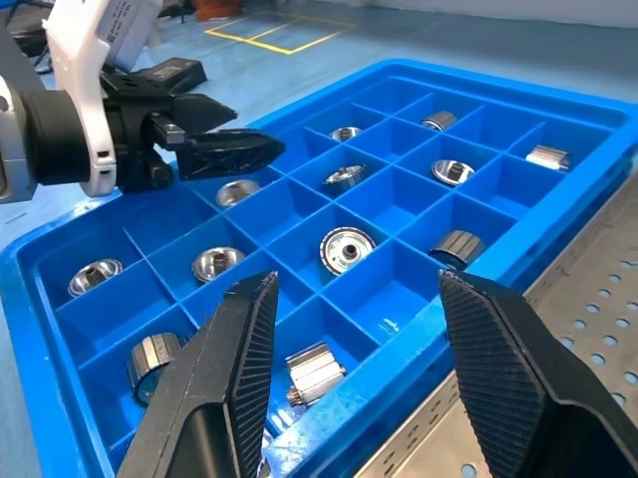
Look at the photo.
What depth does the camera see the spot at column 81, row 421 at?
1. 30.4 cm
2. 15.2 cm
2

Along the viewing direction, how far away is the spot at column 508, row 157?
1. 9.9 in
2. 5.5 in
1

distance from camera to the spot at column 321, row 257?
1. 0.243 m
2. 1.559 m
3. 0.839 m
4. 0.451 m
1

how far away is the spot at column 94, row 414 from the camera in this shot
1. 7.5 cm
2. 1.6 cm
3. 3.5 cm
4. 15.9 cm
4

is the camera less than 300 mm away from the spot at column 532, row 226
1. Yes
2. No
1

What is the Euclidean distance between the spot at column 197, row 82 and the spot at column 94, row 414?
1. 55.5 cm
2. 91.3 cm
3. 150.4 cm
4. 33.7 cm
1

